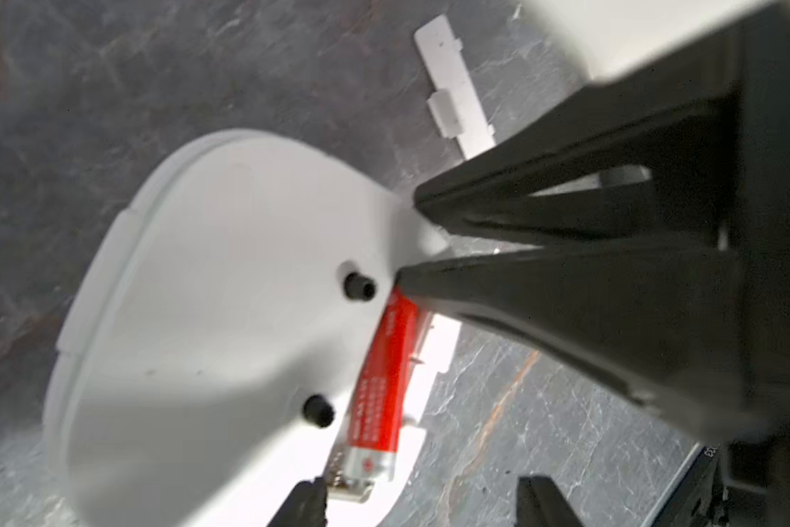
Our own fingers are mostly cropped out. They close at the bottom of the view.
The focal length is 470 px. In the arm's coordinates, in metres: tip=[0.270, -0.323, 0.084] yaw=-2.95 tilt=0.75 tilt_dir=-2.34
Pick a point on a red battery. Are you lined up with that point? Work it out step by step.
Red battery: at (381, 385)
Going straight down, the gripper lands at: (346, 454)
Error right in the picture ≈ 0.010 m
Error up in the picture ≈ 0.015 m
Picture right, in the arm's axes = (cos(yaw), sin(yaw)) = (cos(-2.95), sin(-2.95)) = (-0.982, -0.190)
Picture up, in the arm's axes = (-sin(yaw), cos(yaw)) = (0.190, -0.982)
Move = error right × picture right + error up × picture up = 0.010 × (-0.982, -0.190) + 0.015 × (0.190, -0.982) = (-0.007, -0.017) m
Goal = tip + move = (0.270, -0.323) + (-0.007, -0.017) = (0.263, -0.340) m
Distance to move = √((-0.007)² + (-0.017)²) = 0.018 m
Lined up (within 0.02 m)? 0.018 < 0.02, so yes
